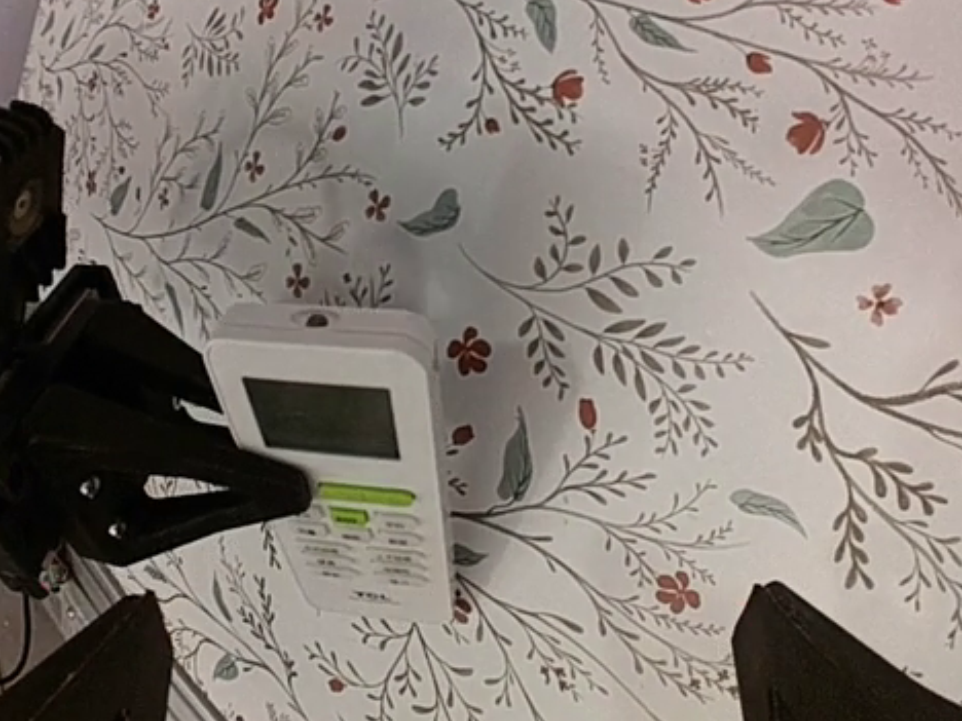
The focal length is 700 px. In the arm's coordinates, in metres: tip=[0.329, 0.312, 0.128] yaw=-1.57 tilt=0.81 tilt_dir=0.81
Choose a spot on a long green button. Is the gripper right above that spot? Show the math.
Long green button: pixel (338, 491)
Spot straight below the gripper: (699, 488)
Gap right in the picture ≈ -0.079 m
Gap up in the picture ≈ 0.004 m
Picture right, in the arm's axes = (cos(yaw), sin(yaw)) = (cos(-1.57), sin(-1.57)) = (0.001, -1.000)
Picture up, in the arm's axes = (-sin(yaw), cos(yaw)) = (1.000, 0.001)
Move = gap right × picture right + gap up × picture up = -0.079 × (0.001, -1.000) + 0.004 × (1.000, 0.001) = (0.004, 0.079) m
New position = tip + move = (0.329, 0.312) + (0.004, 0.079) = (0.333, 0.391) m
Length of the move = √(0.004² + 0.079²) = 0.079 m
Lined up (within 0.02 m)? 0.079 ≥ 0.02, so no
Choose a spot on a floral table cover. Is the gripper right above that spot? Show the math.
Floral table cover: pixel (689, 95)
Spot straight below the gripper: (699, 488)
Gap right in the picture ≈ 0.004 m
Gap up in the picture ≈ 0.113 m
Picture right, in the arm's axes = (cos(yaw), sin(yaw)) = (cos(-1.57), sin(-1.57)) = (0.001, -1.000)
Picture up, in the arm's axes = (-sin(yaw), cos(yaw)) = (1.000, 0.001)
Move = gap right × picture right + gap up × picture up = 0.004 × (0.001, -1.000) + 0.113 × (1.000, 0.001) = (0.113, -0.004) m
New position = tip + move = (0.329, 0.312) + (0.113, -0.004) = (0.442, 0.308) m
Length of the move = √(0.113² + (-0.004)²) = 0.113 m
Lined up (within 0.02 m)? 0.113 ≥ 0.02, so no
